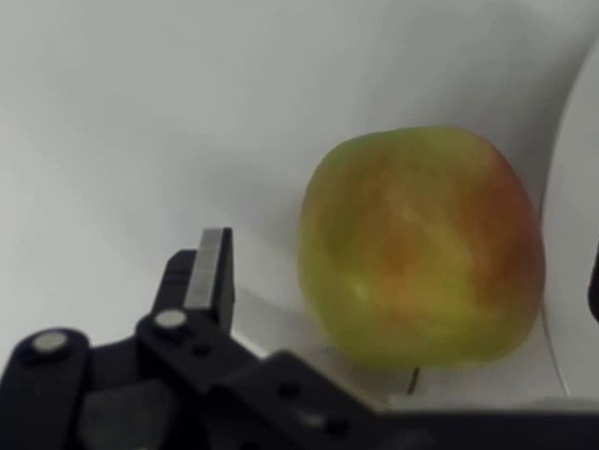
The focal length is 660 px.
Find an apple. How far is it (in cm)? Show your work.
Pixel: (420, 236)
Edges: (298, 255), (541, 239)
Span in the image = sqrt((541 - 298)^2 + (255 - 239)^2) = 244 px
Actual span ≈ 6.4 cm
Depth = focal length * actual span / span in the image = 660 * 6.4 / 244 = 17.3 cm
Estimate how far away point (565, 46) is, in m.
0.20
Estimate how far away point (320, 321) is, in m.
0.19
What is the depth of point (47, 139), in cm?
25.1
